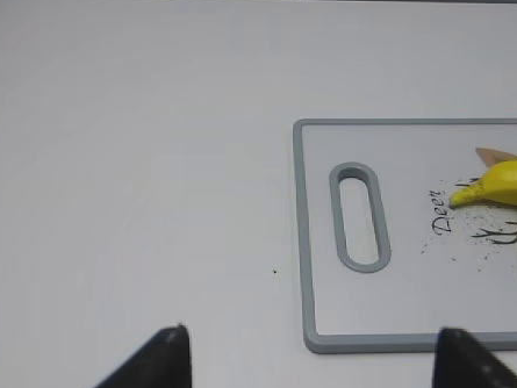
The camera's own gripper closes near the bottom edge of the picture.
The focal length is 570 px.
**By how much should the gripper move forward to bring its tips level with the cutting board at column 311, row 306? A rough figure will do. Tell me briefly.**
24 cm or so.

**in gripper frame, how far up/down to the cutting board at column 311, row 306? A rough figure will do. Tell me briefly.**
Shift 12 cm down.

